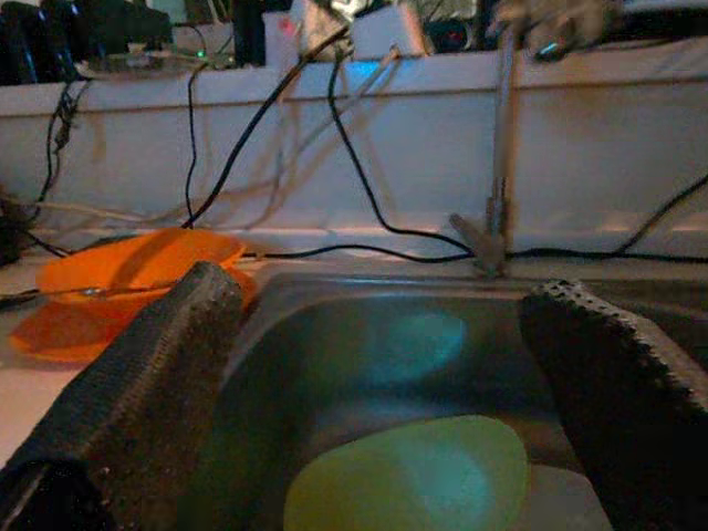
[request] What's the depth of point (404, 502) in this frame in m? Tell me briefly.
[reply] About 0.393 m from the camera.
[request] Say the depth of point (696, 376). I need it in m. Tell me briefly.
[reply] Estimated at 0.062 m.
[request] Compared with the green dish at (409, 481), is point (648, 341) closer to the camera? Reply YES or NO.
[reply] YES.
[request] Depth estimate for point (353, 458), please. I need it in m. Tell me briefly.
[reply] 0.472 m from the camera.
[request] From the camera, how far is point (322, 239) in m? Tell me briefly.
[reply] About 0.583 m from the camera.
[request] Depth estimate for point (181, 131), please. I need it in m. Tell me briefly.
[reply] 0.552 m or so.
